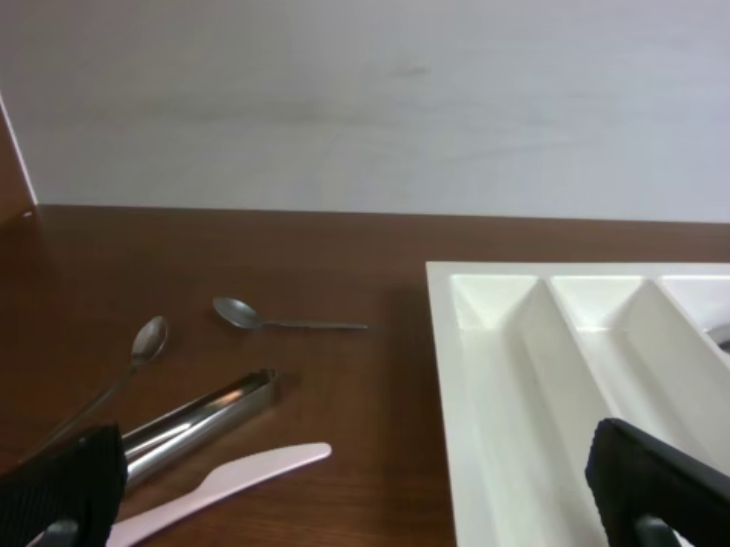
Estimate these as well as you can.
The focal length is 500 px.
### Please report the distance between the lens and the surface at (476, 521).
21.8 cm.

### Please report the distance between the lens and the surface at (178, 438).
30.3 cm.

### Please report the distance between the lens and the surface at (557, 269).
39.2 cm.

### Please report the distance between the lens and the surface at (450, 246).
54.3 cm.

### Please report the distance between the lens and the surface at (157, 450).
29.4 cm.

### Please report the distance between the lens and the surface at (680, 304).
35.5 cm.

